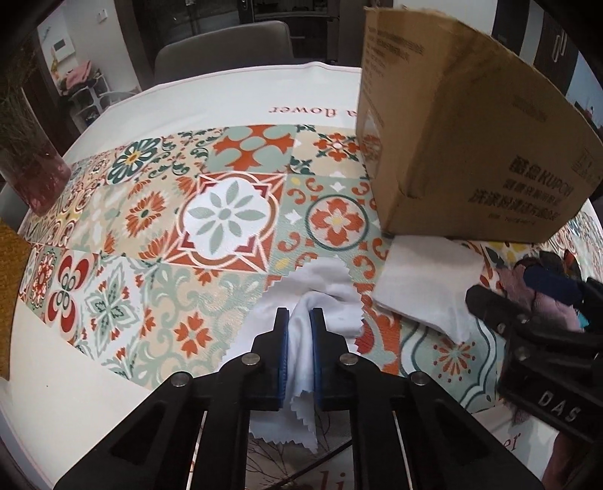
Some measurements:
Range to the printed fabric pouch near (331, 426)?
112 mm

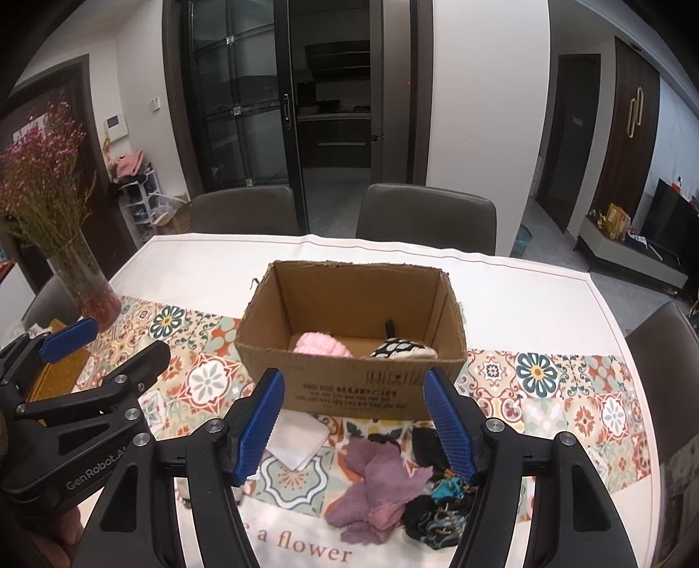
Range to the purple cloth near (376, 490)?
246 mm

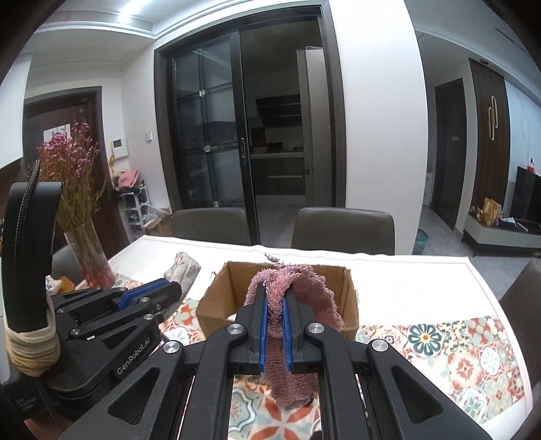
Range to the spot at pixel (274, 222)?
2751 mm

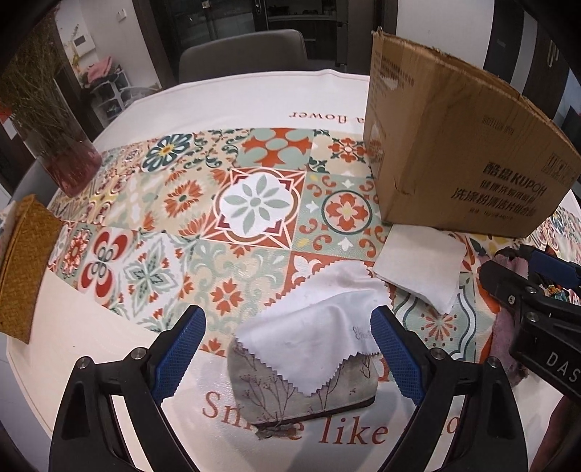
Range to the folded white napkin near (421, 267)?
173 mm

